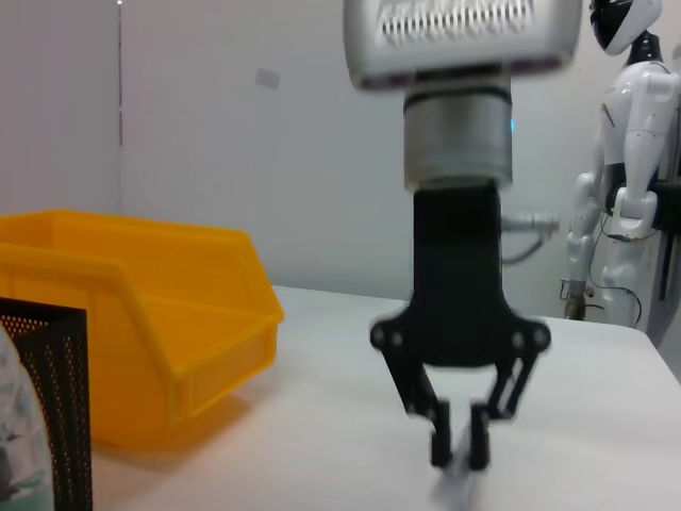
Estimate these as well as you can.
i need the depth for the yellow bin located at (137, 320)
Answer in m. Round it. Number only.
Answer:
0.4
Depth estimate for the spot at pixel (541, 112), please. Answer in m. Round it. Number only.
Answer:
2.3
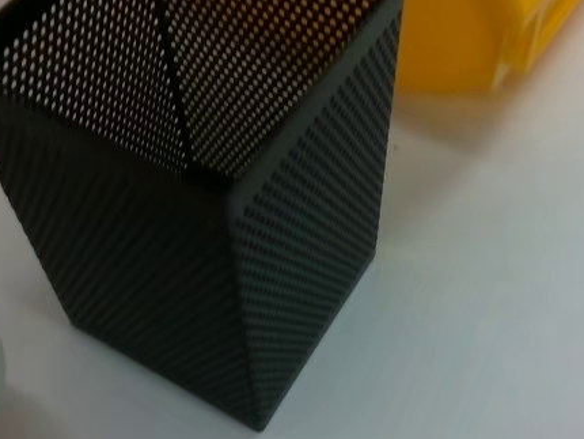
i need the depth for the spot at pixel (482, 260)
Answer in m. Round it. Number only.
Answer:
0.3
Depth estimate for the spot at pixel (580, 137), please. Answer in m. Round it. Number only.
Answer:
0.3
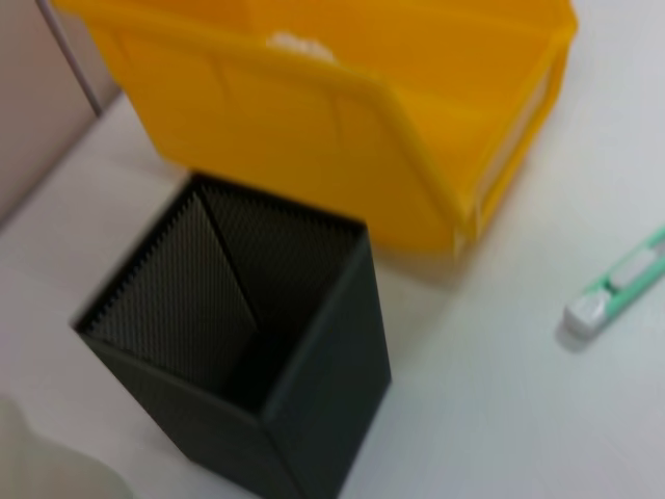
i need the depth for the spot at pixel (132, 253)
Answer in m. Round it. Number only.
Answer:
0.2
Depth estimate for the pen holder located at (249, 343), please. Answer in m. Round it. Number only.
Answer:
0.3
